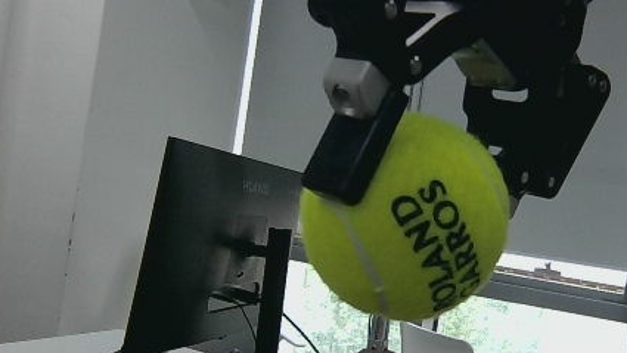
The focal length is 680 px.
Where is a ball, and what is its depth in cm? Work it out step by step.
Position in the image: (404, 254)
Opposite edges: (329, 286), (495, 163)
Size in pixels = sqrt((495 - 329)^2 + (286 - 163)^2) = 207 px
True size ≈ 6.7 cm
Distance = focal length * true size / size in pixels = 680 * 6.7 / 207 = 22.0 cm
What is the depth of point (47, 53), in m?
2.13
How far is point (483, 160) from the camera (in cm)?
21.9
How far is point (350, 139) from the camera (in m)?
0.20
